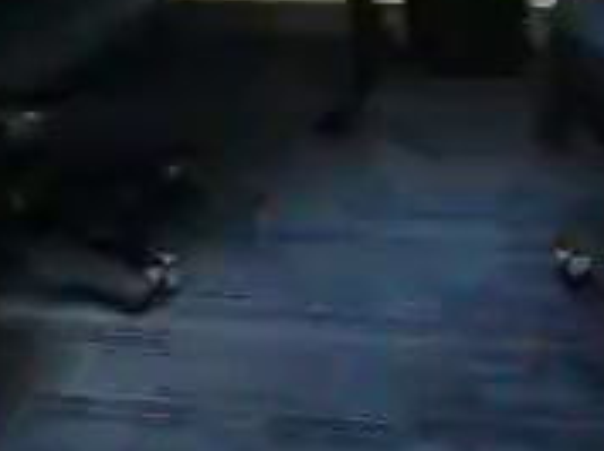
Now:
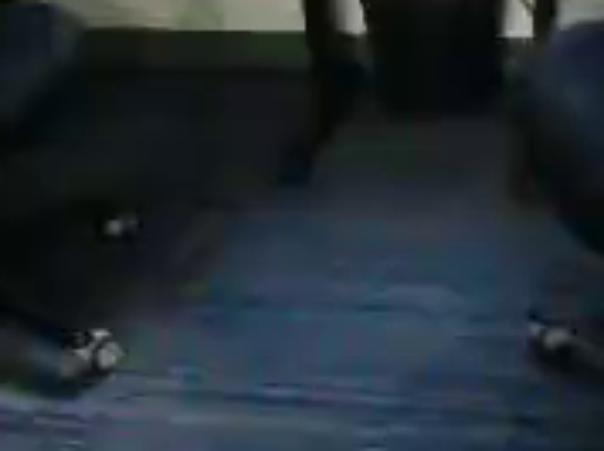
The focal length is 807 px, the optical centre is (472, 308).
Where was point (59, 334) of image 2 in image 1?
[132, 258]
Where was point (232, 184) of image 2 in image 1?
[278, 136]
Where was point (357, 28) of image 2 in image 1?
out of view
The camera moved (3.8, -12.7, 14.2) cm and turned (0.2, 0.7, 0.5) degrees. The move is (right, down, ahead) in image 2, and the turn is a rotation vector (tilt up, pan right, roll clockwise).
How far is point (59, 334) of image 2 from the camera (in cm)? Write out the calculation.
Same point in image 1: (132, 258)
Lens distortion: small
Corrected for the turn = (132, 258) rotated by (-0.2, -0.7, -0.5) degrees = (120, 264)
Disparity in y = 264 - 334 = -70 px
Pixels from centre = 264 - 308 = -44 px
Depth = (focal length * move down - pixels from centre * move ahead) / disparity = (807 * (-12.7) - (-44) * 14.2) / (-70) = (-10248.9 - (-624.8)) / (-70) = -9624.1 / (-70) = 137.5 cm
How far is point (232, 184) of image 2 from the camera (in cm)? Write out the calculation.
Same point in image 1: (278, 136)
Lens distortion: small
Corrected for the turn = (278, 136) rotated by (-0.2, -0.7, -0.5) degrees = (266, 140)
Disparity in y = 140 - 184 = -44 px
Pixels from centre = 140 - 308 = -168 px
Depth = (focal length * move down - pixels from centre * move ahead) / disparity = (807 * (-12.7) - (-168) * 14.2) / (-44) = (-10248.9 - (-2385.6)) / (-44) = -7863.3 / (-44) = 178.7 cm
